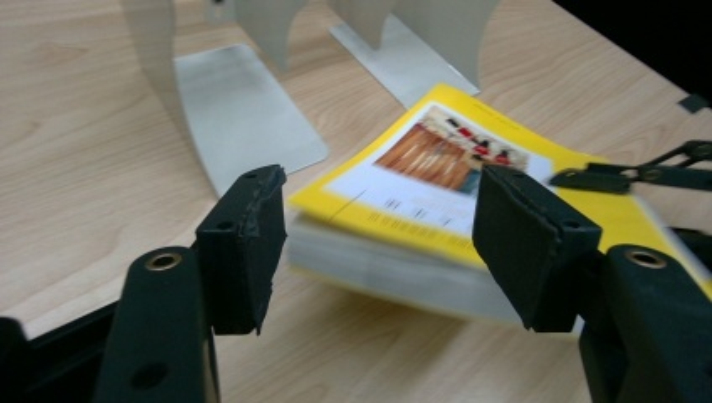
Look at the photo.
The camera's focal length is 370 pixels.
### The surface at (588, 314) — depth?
7.3 centimetres.

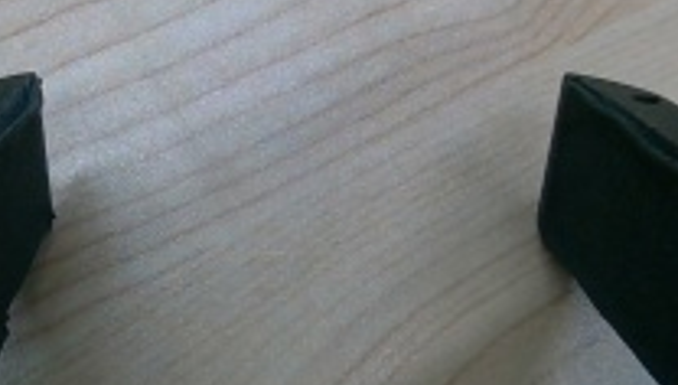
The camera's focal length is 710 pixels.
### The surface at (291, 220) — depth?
11.1 centimetres.

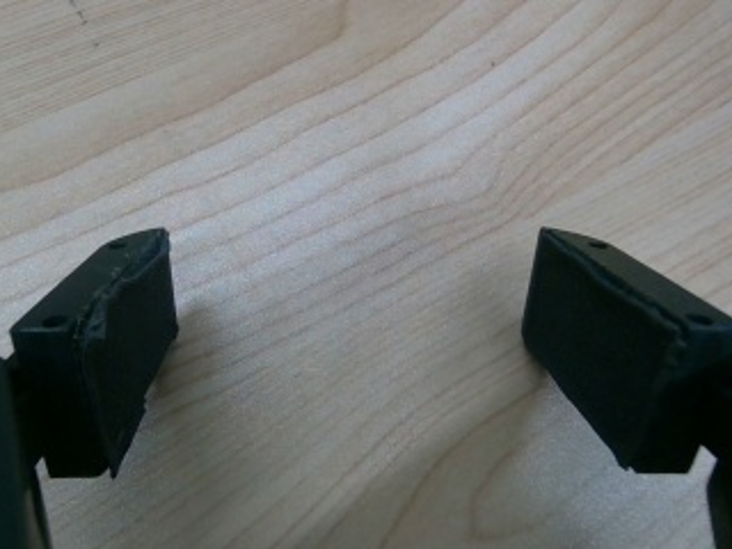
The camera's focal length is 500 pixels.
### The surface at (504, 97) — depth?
14.3 centimetres.

